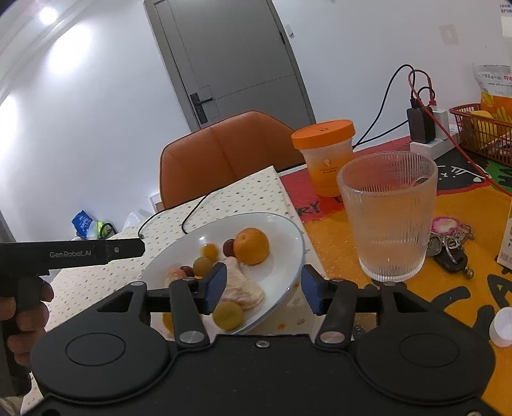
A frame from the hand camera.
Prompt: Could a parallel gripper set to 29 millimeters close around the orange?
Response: Nope

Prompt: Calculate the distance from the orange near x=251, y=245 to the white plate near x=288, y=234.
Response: About 42 millimeters

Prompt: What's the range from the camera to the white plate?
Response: About 257 millimeters

